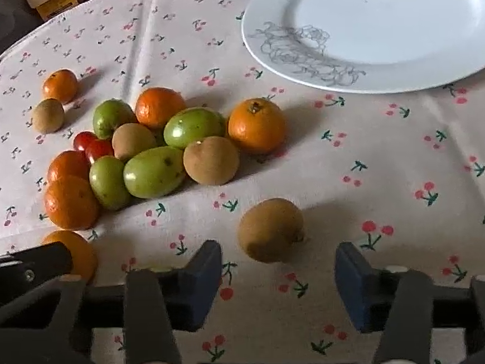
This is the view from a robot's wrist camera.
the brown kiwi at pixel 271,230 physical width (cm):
3.0
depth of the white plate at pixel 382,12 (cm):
28.5
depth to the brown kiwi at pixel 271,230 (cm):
17.3
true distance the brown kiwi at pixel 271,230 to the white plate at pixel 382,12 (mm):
193
